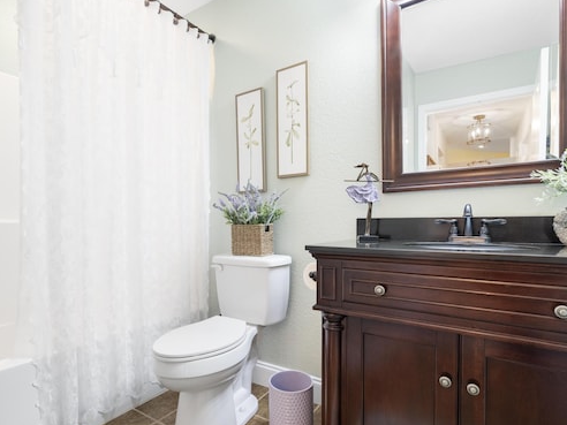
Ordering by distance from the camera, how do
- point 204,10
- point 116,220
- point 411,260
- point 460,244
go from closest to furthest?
point 411,260 → point 460,244 → point 116,220 → point 204,10

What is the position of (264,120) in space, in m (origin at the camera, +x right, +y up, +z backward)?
(-0.12, 0.57, -2.04)

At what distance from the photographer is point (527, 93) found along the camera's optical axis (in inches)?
53.2

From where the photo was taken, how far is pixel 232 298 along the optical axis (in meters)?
1.82

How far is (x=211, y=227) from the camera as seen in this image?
226 cm

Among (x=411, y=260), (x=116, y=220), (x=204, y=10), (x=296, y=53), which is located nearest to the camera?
(x=411, y=260)

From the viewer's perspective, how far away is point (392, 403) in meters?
1.11

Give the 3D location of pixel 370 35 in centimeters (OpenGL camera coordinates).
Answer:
(43, 89, -167)

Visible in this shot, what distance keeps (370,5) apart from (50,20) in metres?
1.50

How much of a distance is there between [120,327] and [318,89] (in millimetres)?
1640

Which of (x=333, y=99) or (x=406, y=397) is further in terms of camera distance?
(x=333, y=99)

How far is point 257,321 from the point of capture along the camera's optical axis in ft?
5.74

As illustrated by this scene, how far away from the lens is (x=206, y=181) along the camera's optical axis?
2.14 metres

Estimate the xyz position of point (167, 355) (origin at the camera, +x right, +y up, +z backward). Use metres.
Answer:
(-0.47, -0.58, -1.28)

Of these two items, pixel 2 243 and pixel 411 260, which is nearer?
pixel 411 260

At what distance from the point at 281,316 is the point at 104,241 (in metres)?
1.02

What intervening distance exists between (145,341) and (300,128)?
148 cm

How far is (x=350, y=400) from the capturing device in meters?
1.20

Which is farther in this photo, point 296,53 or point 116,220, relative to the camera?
point 296,53

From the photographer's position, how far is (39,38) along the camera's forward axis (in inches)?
54.5

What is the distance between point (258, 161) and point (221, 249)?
0.66 metres

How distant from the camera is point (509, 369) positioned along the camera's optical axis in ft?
3.07

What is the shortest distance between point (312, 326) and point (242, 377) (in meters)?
0.48
